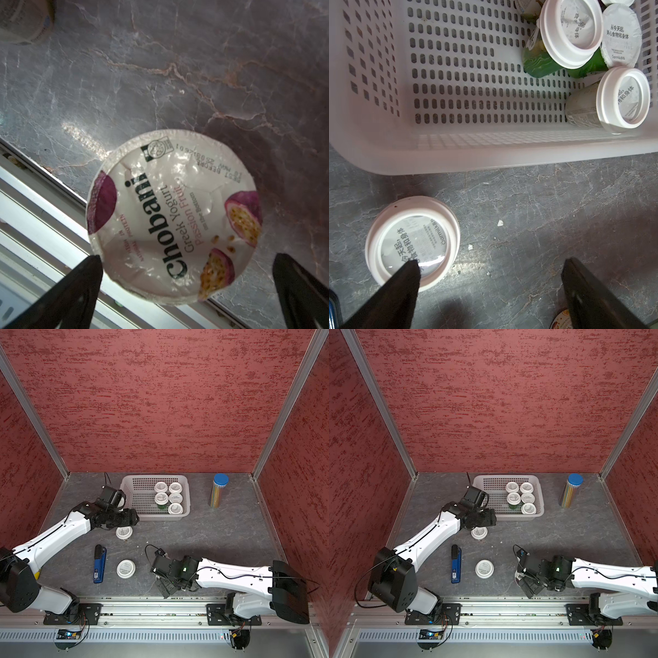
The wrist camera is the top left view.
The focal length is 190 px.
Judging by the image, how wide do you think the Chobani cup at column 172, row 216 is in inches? 3.2
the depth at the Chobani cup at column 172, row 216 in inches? 3.5
